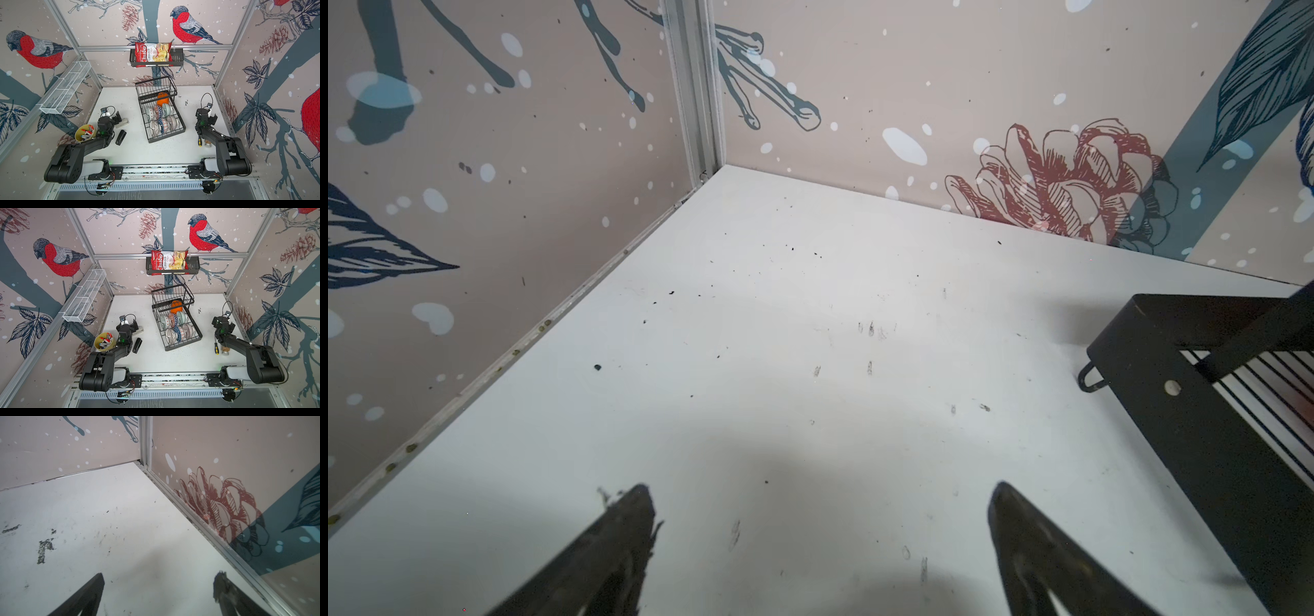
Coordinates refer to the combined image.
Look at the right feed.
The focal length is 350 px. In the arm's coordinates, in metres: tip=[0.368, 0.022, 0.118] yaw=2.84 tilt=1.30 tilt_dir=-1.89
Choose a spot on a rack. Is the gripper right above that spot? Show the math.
Rack: at (1181, 383)
Going straight down, the gripper lands at: (797, 590)
Offset right in the image ≈ 0.202 m
Offset up in the image ≈ 0.073 m
Image right, in the arm's axes = (cos(yaw), sin(yaw)) = (cos(2.84), sin(2.84)) = (-0.955, 0.297)
Image up, in the arm's axes = (-sin(yaw), cos(yaw)) = (-0.297, -0.955)
Move = offset right · image right + offset up · image up = 0.202 · (-0.955, 0.297) + 0.073 · (-0.297, -0.955) = (-0.215, -0.010) m
New position = tip + move = (0.368, 0.022) + (-0.215, -0.010) = (0.153, 0.012) m
Distance to move = √((-0.215)² + (-0.010)²) = 0.215 m
Lined up (within 0.02 m)? 0.215 ≥ 0.02, so no
